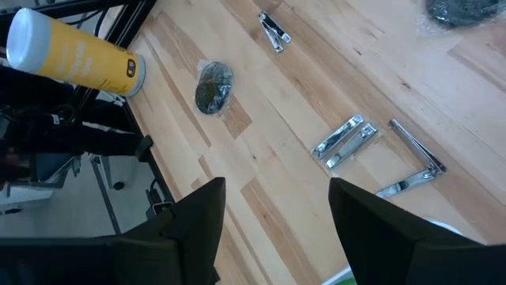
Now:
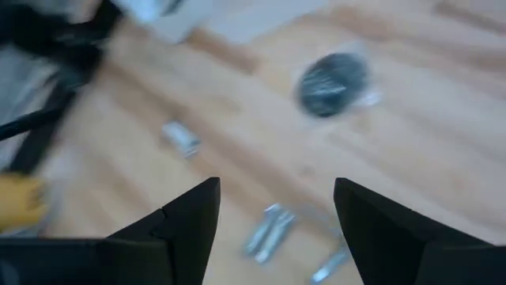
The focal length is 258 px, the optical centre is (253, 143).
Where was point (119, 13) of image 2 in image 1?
out of view
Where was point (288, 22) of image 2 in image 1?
out of view
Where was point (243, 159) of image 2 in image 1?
[337, 62]
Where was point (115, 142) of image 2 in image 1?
[205, 27]
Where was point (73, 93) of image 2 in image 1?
out of view
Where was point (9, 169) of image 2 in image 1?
[108, 41]
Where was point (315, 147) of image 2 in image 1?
[428, 61]
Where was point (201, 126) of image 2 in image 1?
[298, 20]
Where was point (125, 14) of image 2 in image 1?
out of view
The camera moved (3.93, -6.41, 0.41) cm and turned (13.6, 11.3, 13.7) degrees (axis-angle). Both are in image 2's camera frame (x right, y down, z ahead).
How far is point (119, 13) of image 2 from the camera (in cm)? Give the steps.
Match in image 1: out of view, so can't triangulate
Depth by eye ≈ 57.6 cm
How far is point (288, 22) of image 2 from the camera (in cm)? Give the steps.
Match in image 1: out of view, so can't triangulate
Depth by eye ≈ 40.1 cm
